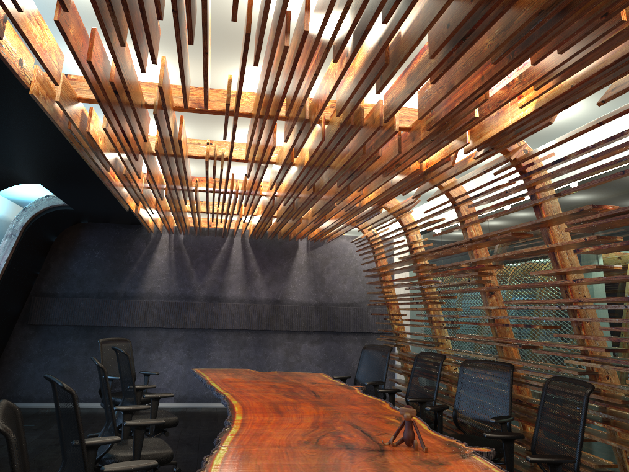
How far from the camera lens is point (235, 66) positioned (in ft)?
14.3

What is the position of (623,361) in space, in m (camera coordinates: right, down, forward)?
(2.06, 0.82, 3.78)

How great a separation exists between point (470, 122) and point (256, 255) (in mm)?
7078

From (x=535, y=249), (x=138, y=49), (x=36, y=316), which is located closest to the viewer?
(x=138, y=49)

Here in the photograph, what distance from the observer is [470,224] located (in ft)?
17.6

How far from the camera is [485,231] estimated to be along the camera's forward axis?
7764 mm

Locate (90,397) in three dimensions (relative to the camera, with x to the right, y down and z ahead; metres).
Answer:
(-3.73, 2.65, 9.55)

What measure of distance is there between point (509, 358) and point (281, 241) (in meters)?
5.64

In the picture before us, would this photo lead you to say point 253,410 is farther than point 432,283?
No

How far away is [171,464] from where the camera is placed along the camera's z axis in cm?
590

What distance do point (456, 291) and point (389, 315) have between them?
8.17 feet

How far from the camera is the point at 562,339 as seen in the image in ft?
19.9

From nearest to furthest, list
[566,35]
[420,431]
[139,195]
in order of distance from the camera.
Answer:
[566,35] → [420,431] → [139,195]

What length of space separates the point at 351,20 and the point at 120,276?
8.43 m

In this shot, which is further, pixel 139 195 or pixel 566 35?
pixel 139 195

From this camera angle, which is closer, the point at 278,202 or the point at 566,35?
the point at 566,35

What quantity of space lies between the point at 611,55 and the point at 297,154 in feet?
8.22

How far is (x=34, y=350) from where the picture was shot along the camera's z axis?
9465mm

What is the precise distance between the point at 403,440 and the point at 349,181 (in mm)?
2651

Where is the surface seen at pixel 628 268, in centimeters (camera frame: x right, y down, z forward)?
(288, 29, 509)

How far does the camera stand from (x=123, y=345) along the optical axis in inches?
294

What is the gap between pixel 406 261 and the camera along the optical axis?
7241mm

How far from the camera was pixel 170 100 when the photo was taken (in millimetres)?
3769
